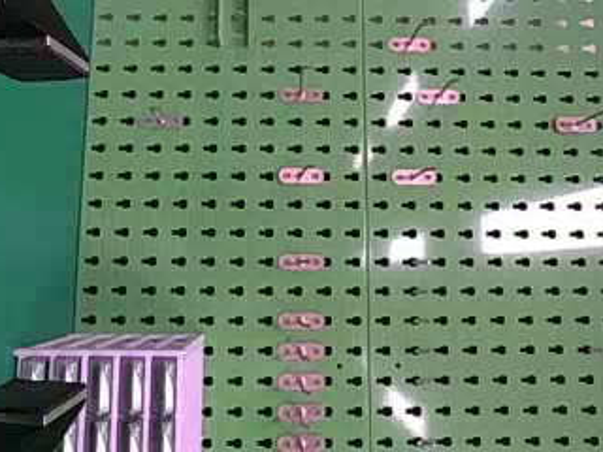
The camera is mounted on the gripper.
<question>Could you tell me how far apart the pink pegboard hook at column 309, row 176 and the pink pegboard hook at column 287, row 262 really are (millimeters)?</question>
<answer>Looks like 157 millimeters.</answer>
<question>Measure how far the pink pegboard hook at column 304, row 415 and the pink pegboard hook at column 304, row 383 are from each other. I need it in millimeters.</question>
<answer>It's about 52 millimeters.</answer>
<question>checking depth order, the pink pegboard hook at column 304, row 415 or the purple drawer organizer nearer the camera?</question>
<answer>The purple drawer organizer is nearer the lens.</answer>
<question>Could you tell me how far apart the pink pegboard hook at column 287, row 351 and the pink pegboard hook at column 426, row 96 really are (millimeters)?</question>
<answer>I'd say 519 millimeters.</answer>
